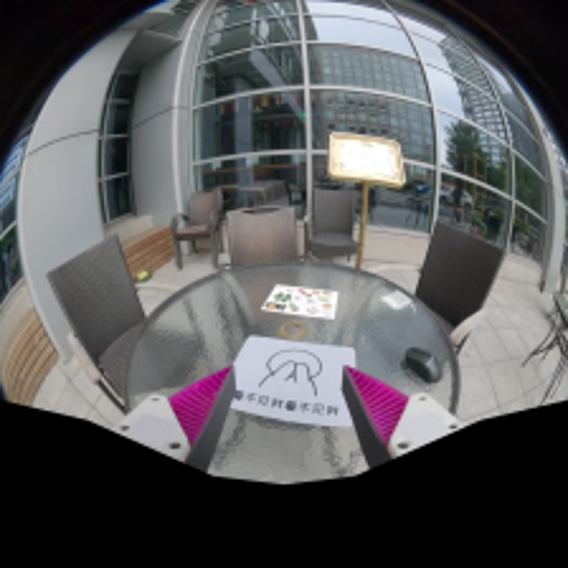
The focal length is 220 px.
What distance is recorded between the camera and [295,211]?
1.541 metres

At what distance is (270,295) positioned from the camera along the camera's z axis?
73.0 centimetres

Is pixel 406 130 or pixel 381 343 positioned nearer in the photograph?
pixel 381 343

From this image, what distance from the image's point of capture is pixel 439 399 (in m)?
0.329

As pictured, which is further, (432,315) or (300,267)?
(300,267)

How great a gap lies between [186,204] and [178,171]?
1.809 ft

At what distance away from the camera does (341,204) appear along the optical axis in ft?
8.189

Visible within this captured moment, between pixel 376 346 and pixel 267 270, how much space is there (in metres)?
0.542

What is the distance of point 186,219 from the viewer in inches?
117.86

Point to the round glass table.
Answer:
(204,330)

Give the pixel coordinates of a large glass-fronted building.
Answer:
[280, 102]

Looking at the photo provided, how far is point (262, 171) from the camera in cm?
300.9

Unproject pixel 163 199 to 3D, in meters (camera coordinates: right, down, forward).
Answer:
(-1.884, -1.313, 2.906)

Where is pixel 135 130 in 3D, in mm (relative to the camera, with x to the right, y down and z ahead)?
(-2616, -2683, 2436)

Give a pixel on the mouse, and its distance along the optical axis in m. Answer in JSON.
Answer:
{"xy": [422, 366], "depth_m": 0.392}

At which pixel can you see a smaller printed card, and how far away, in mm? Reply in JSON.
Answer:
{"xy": [305, 303], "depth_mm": 683}

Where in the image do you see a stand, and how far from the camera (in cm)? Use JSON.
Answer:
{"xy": [363, 163], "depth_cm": 102.6}

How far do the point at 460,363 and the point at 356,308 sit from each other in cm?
136.5

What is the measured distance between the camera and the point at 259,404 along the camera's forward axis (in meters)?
0.375

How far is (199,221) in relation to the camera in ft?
9.947

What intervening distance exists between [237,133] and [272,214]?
2.282 metres

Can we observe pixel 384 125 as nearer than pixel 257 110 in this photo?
Yes
